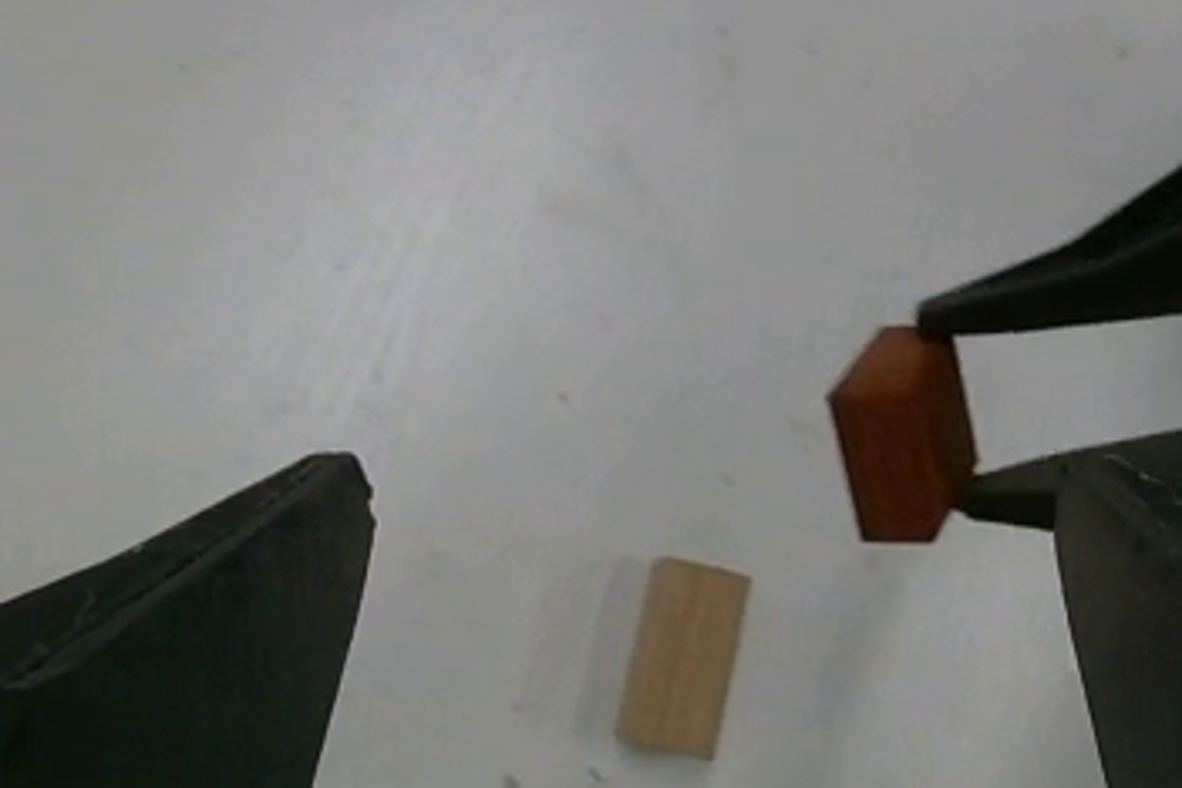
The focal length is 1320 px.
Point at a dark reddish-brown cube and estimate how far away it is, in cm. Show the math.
Pixel: (897, 405)
Edge pixels: (883, 333), (927, 540)
Size in pixels = sqrt((927 - 883)^2 + (540 - 333)^2) = 212 px
Actual size ≈ 3.7 cm
Distance = focal length * actual size / size in pixels = 1320 * 3.7 / 212 = 23.0 cm
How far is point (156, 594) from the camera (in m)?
0.10
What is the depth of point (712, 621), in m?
0.43
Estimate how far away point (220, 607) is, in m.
0.11
